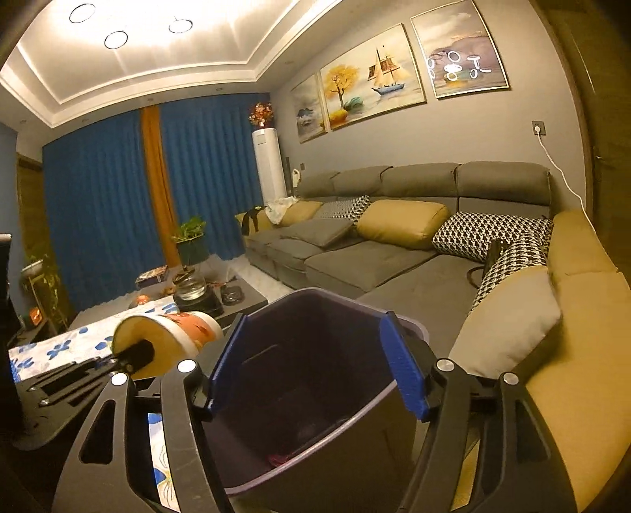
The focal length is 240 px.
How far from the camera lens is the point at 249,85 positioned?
2.767 metres

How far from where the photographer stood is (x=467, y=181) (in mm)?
1242

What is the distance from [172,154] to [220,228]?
127.1 centimetres

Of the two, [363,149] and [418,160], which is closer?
[418,160]

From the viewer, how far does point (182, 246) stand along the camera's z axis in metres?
1.254

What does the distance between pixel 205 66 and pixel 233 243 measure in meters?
2.536

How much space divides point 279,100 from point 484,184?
3.098 metres

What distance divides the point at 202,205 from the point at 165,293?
85.66 inches

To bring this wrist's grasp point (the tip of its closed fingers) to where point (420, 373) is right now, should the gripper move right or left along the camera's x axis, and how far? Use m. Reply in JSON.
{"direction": "right", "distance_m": 0.036}

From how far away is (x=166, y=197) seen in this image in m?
2.761

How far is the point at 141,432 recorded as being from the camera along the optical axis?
54 millimetres

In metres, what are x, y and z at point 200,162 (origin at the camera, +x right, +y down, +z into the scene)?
(-1.567, -1.319, 2.926)

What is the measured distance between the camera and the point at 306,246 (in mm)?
1805

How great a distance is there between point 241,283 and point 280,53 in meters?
2.597

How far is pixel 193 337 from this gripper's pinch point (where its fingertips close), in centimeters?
7.6

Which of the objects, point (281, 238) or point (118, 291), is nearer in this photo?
point (281, 238)

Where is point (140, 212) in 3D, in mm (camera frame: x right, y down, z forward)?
(-2274, -606, 2590)

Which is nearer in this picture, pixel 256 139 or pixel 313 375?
pixel 313 375

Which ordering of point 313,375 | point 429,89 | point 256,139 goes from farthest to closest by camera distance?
point 256,139 > point 429,89 > point 313,375

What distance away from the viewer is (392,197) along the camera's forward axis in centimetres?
180.9

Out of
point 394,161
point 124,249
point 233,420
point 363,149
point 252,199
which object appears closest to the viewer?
point 233,420

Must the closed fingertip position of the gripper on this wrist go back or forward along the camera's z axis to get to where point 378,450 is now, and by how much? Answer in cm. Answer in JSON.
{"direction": "forward", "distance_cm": 3.7}

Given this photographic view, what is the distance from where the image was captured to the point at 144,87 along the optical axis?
74.67 inches

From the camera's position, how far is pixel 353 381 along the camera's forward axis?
326 mm

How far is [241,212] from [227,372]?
352.9 centimetres

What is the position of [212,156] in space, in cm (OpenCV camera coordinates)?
(-141.8, -143.2, 299.5)

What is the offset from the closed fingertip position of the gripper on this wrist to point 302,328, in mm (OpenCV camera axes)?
(-19, 68, 231)
